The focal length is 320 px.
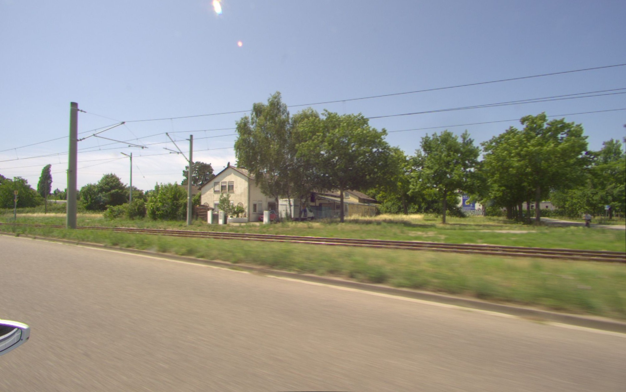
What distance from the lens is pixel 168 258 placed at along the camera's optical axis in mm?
8809

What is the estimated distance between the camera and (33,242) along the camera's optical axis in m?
12.3

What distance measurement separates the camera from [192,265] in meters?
7.83

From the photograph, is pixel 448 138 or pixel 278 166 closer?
pixel 278 166

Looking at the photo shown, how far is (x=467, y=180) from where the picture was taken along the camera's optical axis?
32.5m

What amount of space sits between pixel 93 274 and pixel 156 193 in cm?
3371

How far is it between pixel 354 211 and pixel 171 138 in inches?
1513

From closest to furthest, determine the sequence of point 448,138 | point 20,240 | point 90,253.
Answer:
point 90,253
point 20,240
point 448,138

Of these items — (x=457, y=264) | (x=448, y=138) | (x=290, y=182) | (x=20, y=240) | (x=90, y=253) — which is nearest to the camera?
(x=457, y=264)

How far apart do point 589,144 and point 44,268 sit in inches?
1788

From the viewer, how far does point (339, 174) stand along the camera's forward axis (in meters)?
30.4

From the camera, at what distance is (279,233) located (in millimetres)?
21812

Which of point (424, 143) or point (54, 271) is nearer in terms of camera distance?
point (54, 271)

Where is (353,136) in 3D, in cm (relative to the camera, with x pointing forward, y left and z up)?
(2798, -353, 551)

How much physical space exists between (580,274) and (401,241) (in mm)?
12231

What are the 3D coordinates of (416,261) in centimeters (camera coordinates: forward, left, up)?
(733, -236, -130)

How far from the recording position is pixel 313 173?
33812mm

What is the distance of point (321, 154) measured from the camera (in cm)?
3033

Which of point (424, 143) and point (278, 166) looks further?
point (424, 143)

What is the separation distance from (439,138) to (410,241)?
2293cm

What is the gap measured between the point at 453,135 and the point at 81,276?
35605 mm

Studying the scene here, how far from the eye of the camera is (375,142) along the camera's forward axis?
31111 millimetres

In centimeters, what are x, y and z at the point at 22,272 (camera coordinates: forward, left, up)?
(695, 631, -147)
